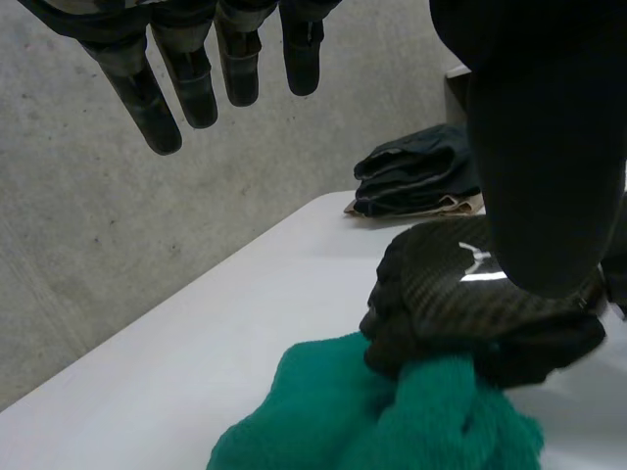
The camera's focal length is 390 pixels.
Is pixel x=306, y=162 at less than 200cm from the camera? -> Yes
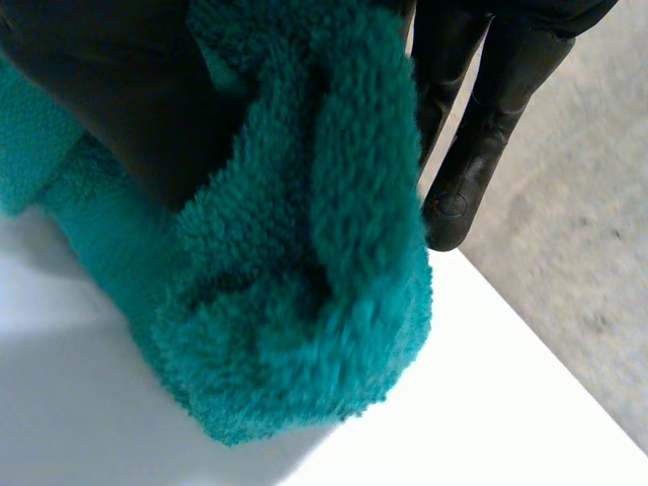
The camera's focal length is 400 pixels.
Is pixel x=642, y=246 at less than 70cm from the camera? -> Yes
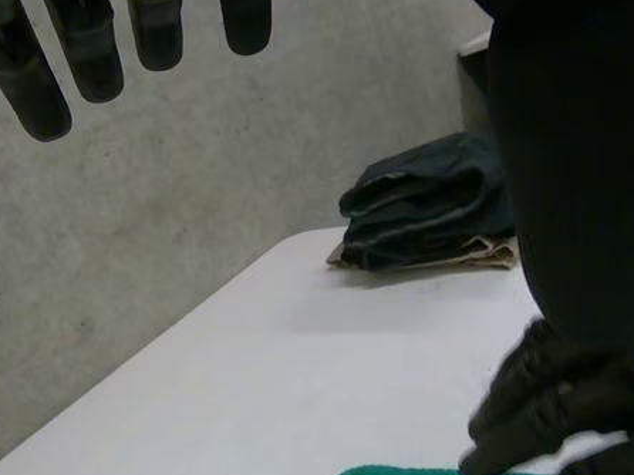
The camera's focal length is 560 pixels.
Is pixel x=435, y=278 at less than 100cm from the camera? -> Yes
